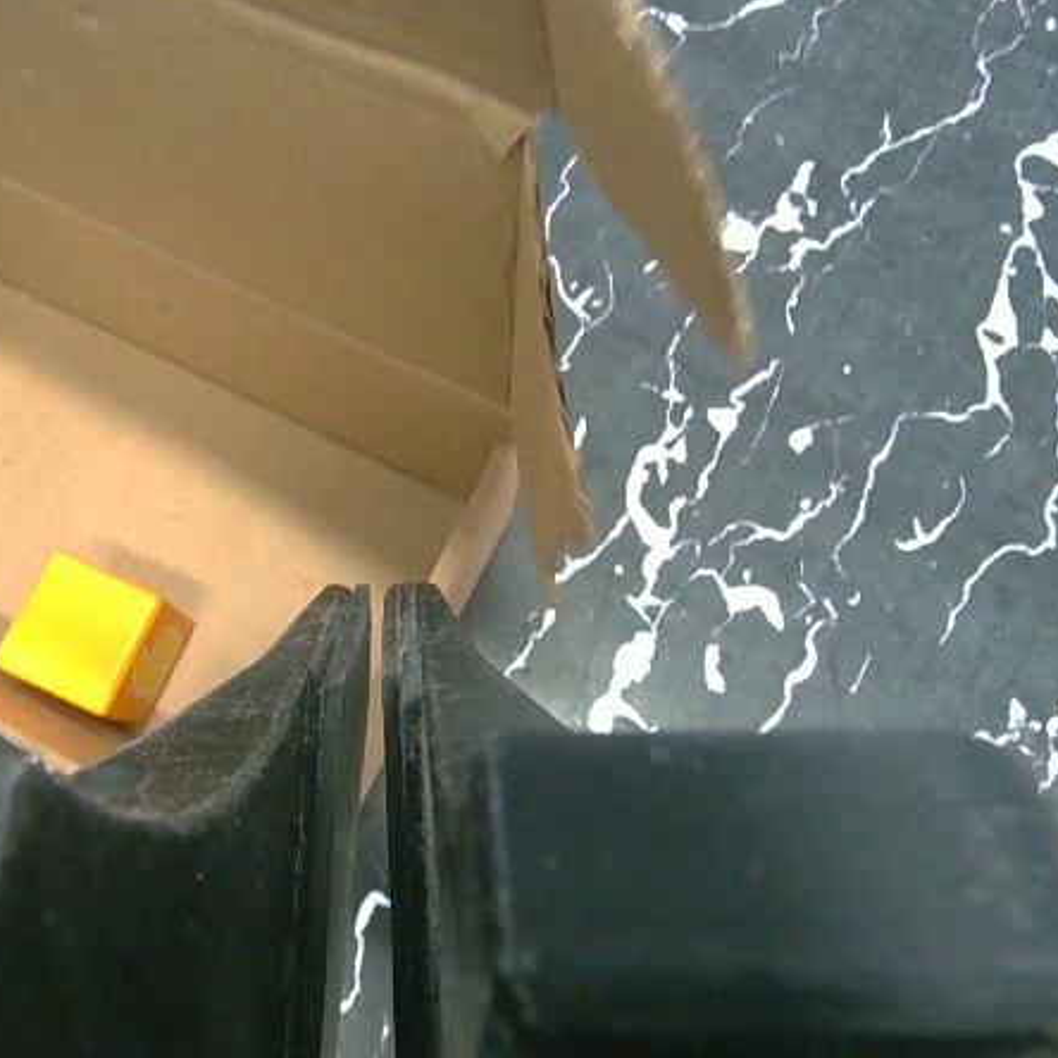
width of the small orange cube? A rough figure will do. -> About 4 cm
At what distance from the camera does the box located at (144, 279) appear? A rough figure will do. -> About 22 cm
